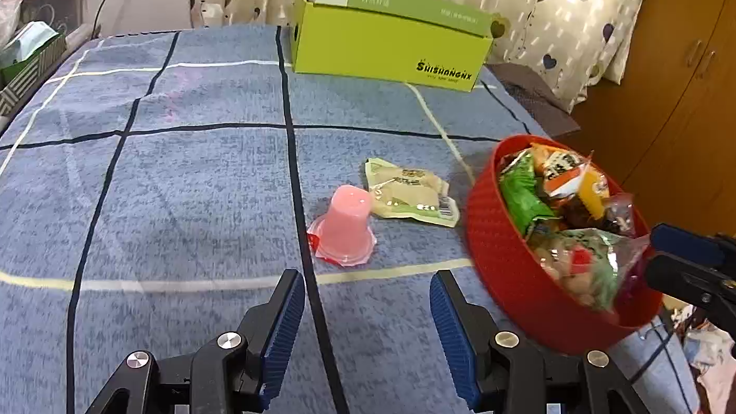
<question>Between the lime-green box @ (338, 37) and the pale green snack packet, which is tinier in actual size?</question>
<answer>The pale green snack packet.</answer>
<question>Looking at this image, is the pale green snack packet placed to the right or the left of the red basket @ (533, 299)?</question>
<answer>Left.</answer>
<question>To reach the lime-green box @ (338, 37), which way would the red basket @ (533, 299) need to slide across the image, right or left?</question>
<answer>Left.</answer>
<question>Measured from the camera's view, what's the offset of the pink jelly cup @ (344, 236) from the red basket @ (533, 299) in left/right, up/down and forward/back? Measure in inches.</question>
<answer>4.9 inches to the left, 1.7 inches up and 0.7 inches forward.</answer>
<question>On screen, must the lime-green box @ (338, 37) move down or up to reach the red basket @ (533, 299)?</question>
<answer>Down.</answer>
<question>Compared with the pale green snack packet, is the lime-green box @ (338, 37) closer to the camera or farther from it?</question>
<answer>Farther.</answer>
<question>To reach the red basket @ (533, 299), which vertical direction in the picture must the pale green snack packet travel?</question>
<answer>Down.</answer>
